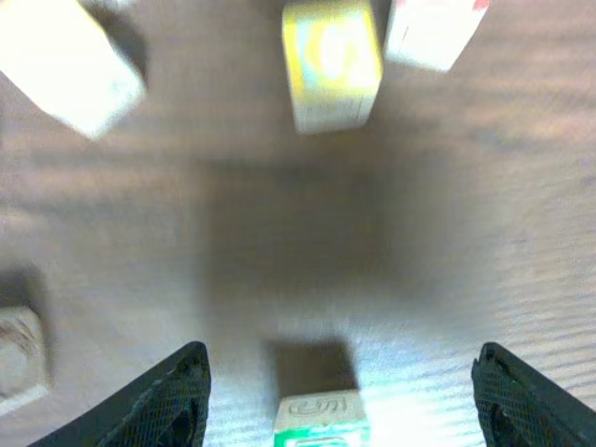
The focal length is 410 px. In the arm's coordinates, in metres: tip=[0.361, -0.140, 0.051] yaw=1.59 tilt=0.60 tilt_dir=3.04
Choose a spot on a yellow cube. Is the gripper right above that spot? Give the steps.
Yellow cube: pixel (332, 51)
Where the gripper would land: (323, 334)
Error right in the picture ≈ 0.000 m
Error up in the picture ≈ 0.096 m
Picture right, in the arm's axes = (cos(yaw), sin(yaw)) = (cos(1.59), sin(1.59)) = (-0.019, 1.000)
Picture up, in the arm's axes = (-sin(yaw), cos(yaw)) = (-1.000, -0.019)
Move = error right × picture right + error up × picture up = 0.000 × (-0.019, 1.000) + 0.096 × (-1.000, -0.019) = (-0.096, -0.002) m
Goal = tip + move = (0.361, -0.140) + (-0.096, -0.002) = (0.265, -0.142) m
Length of the move = √((-0.096)² + (-0.002)²) = 0.096 m
Lined up (within 0.02 m)? 0.096 ≥ 0.02, so no
